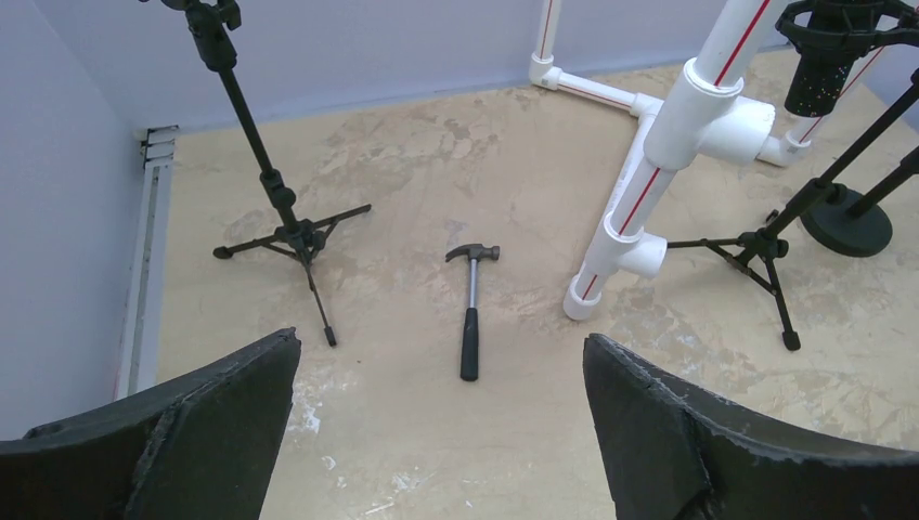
From the wrist camera view, how far is the hammer from the fingertips?
Answer:
roughly 41.3cm
the thin tripod at 301,233 less than 20cm from the end effector fingertips
Answer:
no
